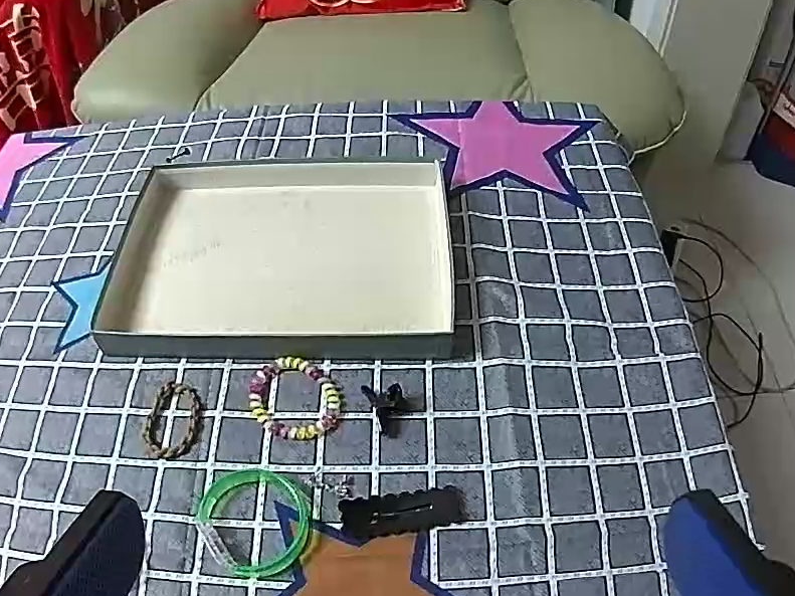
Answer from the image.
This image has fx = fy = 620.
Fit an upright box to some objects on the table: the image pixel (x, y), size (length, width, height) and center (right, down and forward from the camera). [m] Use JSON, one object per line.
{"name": "shallow rectangular box", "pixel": [308, 257], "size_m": [0.305, 0.230, 0.032], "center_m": [-0.106, -0.044, 0.537]}

